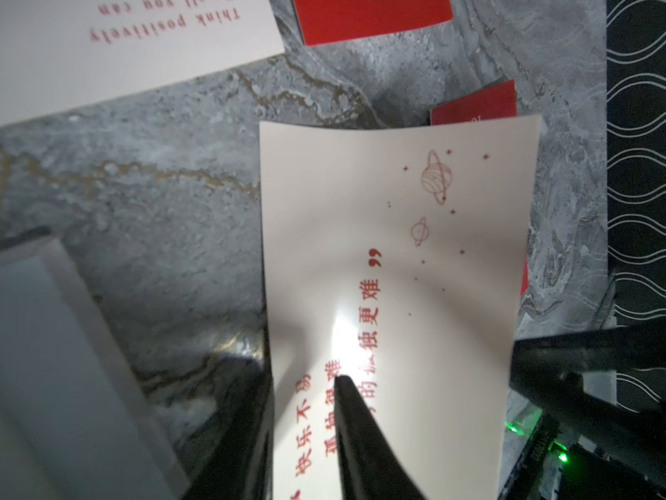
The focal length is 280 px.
**Question:** Which is safer from a crop that removes the top part of the photo, the cream card near (397, 213) or the red card near (335, 19)?
**Answer:** the cream card

**Question:** If the picture were flipped upside down, would the cream card near (397, 213) be below the red card near (335, 19)?
**Answer:** no

